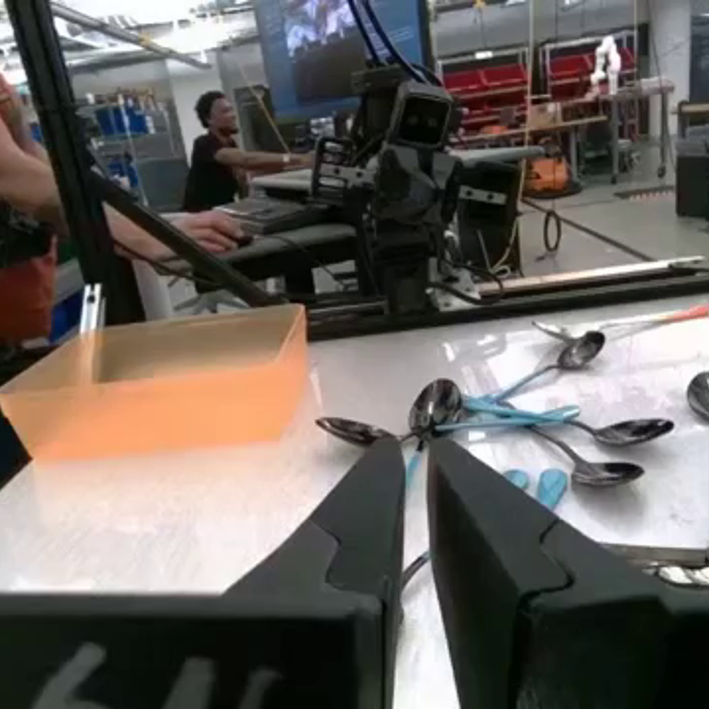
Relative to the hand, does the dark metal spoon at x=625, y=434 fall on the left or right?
right

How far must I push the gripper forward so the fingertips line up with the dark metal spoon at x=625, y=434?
299mm

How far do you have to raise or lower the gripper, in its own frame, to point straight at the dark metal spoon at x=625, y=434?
down by 148mm

